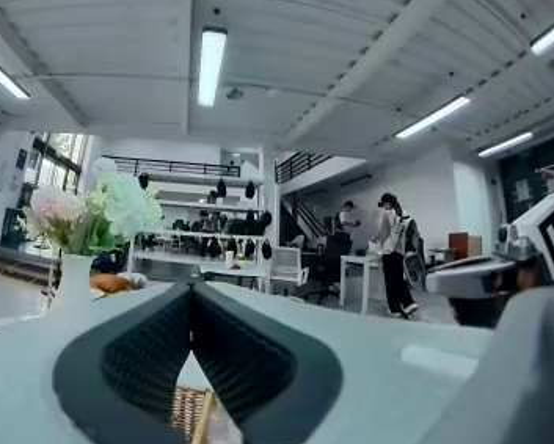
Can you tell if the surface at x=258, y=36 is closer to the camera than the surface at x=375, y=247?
yep
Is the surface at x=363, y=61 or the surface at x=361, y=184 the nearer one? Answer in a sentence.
The surface at x=363, y=61 is closest.
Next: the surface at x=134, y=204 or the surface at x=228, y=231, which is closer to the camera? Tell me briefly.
Should be the surface at x=134, y=204.
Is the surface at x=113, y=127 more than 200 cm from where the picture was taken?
yep
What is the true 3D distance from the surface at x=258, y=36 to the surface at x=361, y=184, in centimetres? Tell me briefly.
Roughly 437 cm.
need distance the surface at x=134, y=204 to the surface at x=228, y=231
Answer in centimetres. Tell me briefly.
Around 324 cm, point to point.
